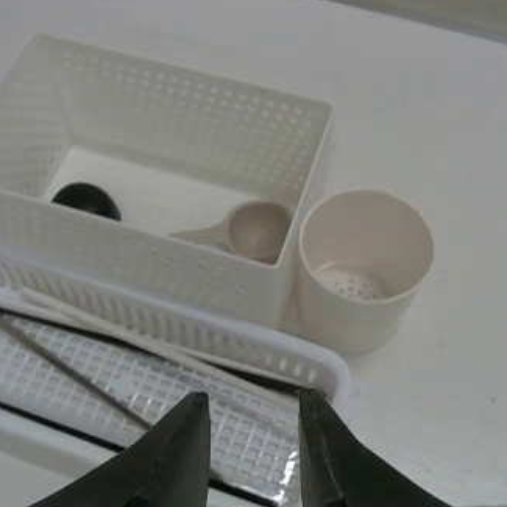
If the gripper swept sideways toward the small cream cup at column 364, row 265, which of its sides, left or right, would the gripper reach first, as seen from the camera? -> Left.
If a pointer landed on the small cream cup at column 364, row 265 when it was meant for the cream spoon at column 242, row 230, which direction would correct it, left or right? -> Left.
